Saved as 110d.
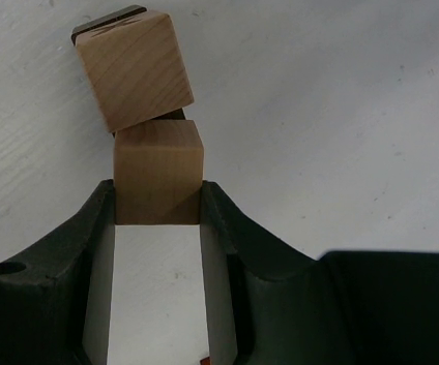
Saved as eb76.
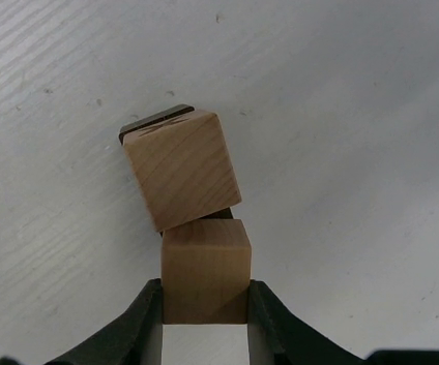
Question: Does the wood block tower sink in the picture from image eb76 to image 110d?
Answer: no

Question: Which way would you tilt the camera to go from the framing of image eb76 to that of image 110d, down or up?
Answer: down

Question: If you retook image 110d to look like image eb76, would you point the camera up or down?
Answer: up

